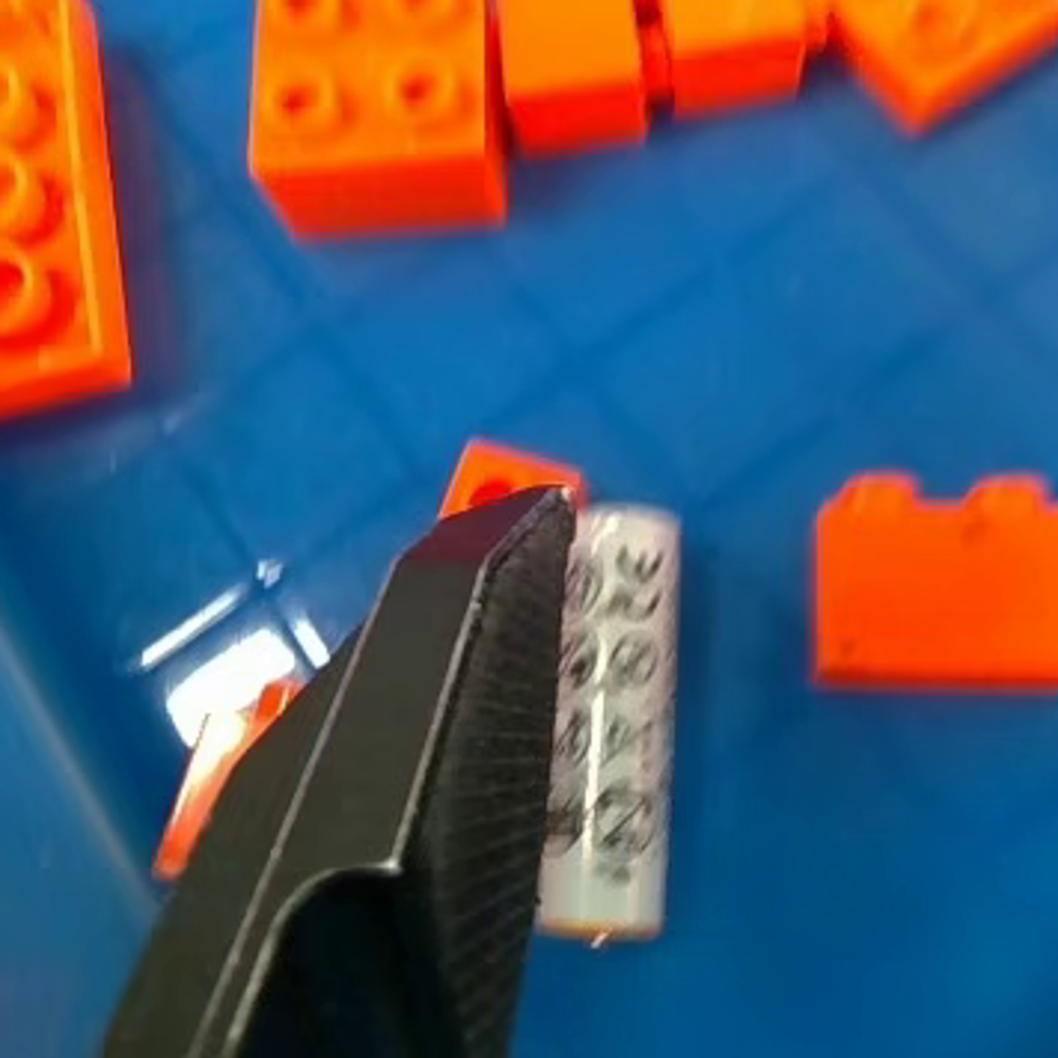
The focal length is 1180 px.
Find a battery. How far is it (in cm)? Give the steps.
Location: (604, 854)
Endpoints: (599, 943), (626, 507)
Span in the image = sqrt((626 - 599)^2 + (943 - 507)^2) = 437 px
True span ≈ 4.6 cm
Distance = focal length * true span / span in the image = 1180 * 4.6 / 437 = 12.4 cm
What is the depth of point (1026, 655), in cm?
12.8
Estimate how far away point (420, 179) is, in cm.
15.2
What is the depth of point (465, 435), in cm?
15.0
